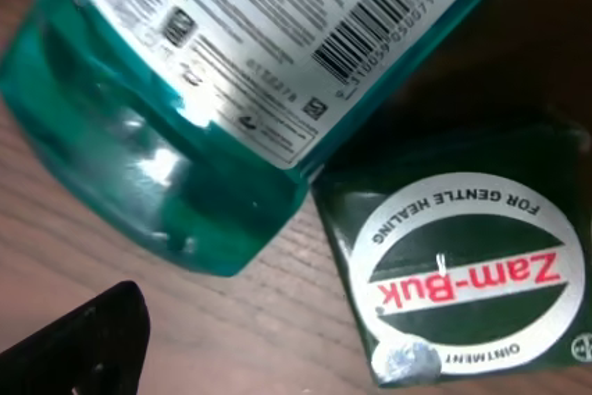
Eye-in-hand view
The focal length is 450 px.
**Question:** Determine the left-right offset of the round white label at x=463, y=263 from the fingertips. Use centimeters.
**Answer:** right by 2.4 centimeters

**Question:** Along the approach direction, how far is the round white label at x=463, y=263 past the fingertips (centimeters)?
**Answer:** 1.2 centimeters

